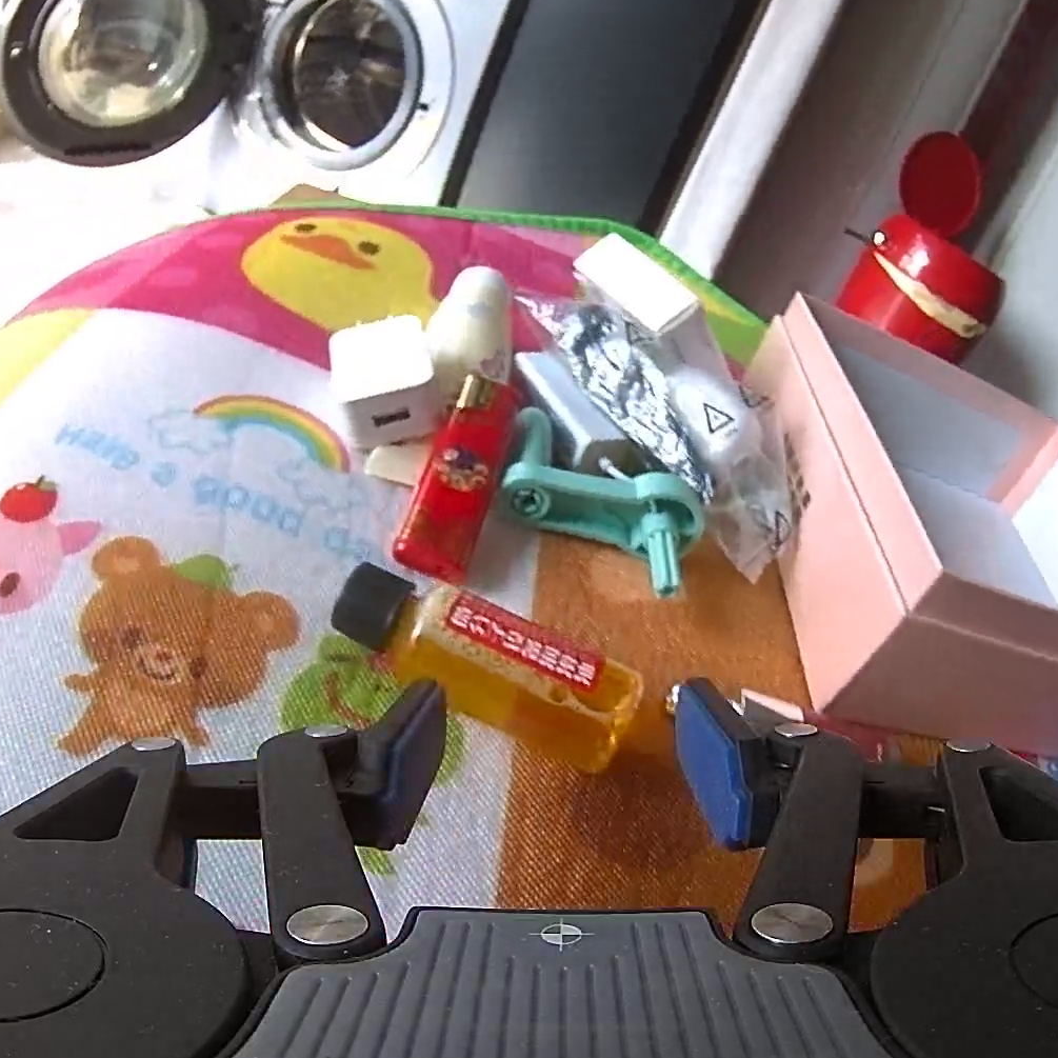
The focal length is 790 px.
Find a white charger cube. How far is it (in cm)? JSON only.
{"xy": [383, 382], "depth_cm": 25.2}
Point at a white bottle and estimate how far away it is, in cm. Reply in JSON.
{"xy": [471, 321], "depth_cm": 31.3}
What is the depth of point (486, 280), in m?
0.334
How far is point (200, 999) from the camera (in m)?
0.048
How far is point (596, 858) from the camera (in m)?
0.181
